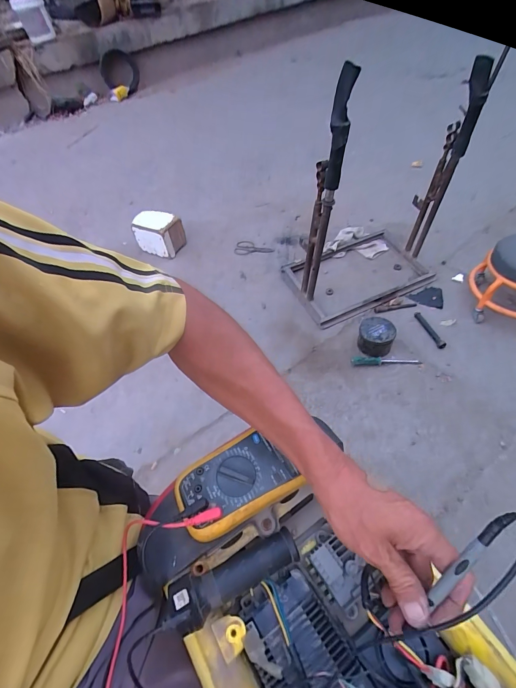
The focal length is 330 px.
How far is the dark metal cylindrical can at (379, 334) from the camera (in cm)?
122.2
